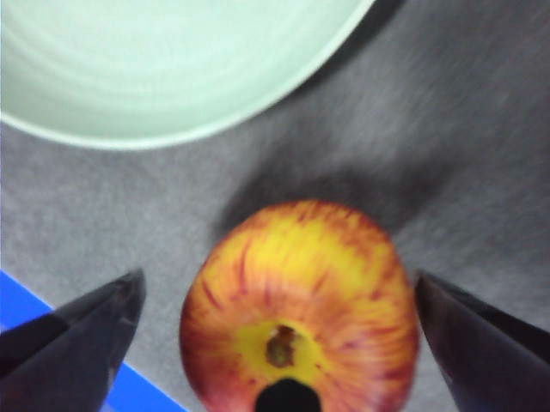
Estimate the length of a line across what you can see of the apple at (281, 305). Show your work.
Actual size ≈ 6.4 cm
Opposite edges: (183, 305), (414, 305)
Apparent size = 414 − 183 = 231 px
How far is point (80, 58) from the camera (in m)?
0.150
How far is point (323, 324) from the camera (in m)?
0.097
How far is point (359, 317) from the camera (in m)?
0.095
